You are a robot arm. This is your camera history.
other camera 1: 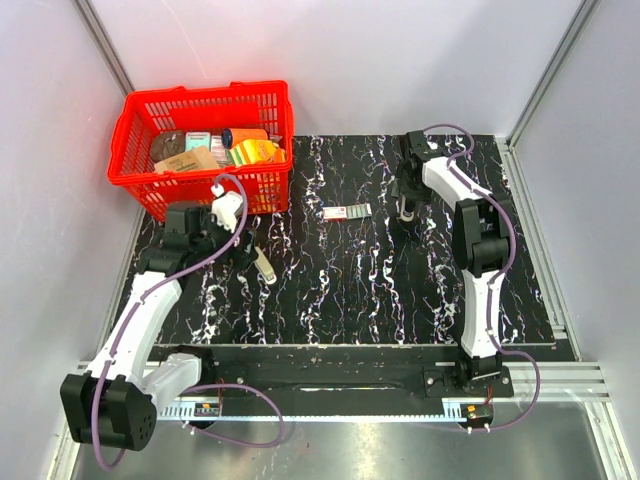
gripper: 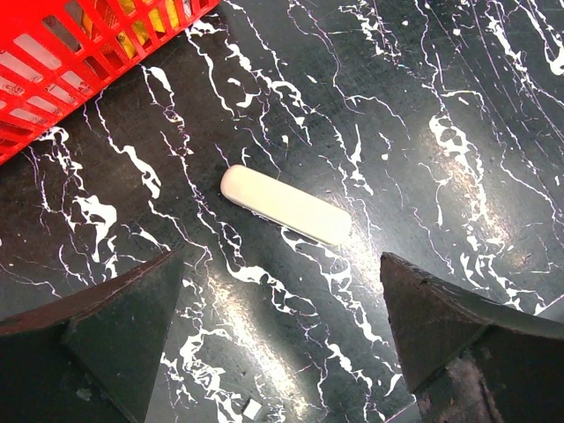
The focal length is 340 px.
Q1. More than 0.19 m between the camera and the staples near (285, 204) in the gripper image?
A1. yes

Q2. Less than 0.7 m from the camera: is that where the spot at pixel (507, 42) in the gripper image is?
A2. yes

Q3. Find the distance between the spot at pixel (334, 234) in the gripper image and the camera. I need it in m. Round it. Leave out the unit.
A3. 0.25

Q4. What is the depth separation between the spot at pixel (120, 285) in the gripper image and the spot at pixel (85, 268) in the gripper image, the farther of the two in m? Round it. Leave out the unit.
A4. 0.19

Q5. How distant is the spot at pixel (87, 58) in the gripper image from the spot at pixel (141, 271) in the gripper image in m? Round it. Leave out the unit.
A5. 0.21

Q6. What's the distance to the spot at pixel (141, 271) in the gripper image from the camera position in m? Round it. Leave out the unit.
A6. 0.11

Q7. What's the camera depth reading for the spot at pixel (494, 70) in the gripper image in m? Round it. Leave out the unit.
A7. 0.32

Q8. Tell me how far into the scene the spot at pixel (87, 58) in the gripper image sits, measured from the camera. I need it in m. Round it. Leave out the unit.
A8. 0.24

